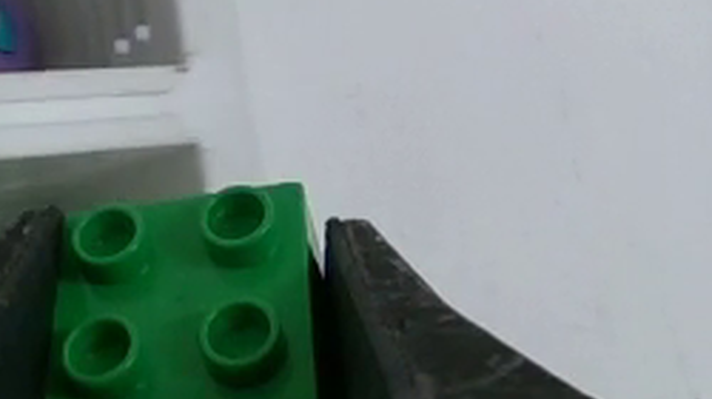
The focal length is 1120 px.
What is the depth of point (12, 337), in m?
0.108
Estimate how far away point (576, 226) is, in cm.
48.2
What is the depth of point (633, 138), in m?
0.512
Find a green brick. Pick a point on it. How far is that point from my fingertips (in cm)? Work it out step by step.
Where the fingertips would meet: pixel (192, 240), depth: about 14.9 cm
Green brick: pixel (180, 394), depth: about 12.1 cm
Forward = object depth - fingertip depth = 12.1 - 14.9 = -2.8 cm
Right of the fingertips: about 0.0 cm
Down from the fingertips: about 1.4 cm
Distance = sqrt(forward^2 + right^2 + down^2) = sqrt((-2.8)^2 + 0.0^2 + 1.4^2) = 3.1 cm
